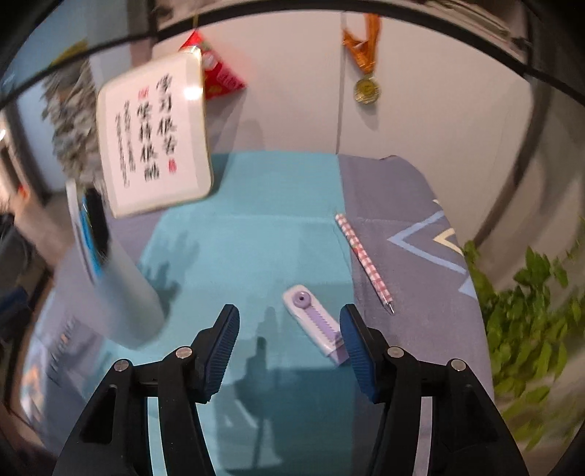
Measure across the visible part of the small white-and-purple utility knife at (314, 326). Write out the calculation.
Actual size ≈ 2.5 cm
Endpoints: (306, 334), (329, 314)
Size in pixels = sqrt((329 - 306)^2 + (334 - 314)^2) = 30 px
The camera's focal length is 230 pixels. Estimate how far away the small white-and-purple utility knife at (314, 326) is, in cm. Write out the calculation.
Depth = focal length * actual size / size in pixels = 230 * 2.5 / 30 = 19.2 cm
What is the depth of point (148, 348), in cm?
17.0
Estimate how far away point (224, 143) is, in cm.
57.9
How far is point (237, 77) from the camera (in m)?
0.416
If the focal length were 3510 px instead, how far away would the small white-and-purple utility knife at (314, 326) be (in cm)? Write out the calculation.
Depth = focal length * actual size / size in pixels = 3510 * 2.5 / 30 = 292.5 cm
